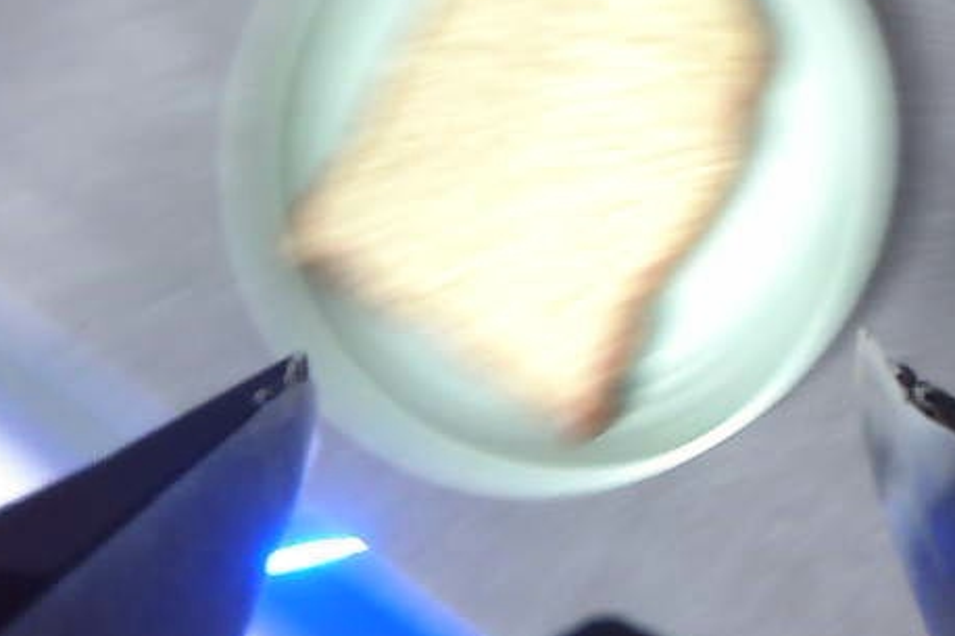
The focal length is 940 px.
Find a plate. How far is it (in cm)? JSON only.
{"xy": [768, 288], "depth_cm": 27.1}
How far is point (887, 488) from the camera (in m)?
0.10
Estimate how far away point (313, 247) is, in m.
0.31
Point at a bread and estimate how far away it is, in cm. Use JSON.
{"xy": [545, 149], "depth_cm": 27.9}
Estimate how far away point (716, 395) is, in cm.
26.7
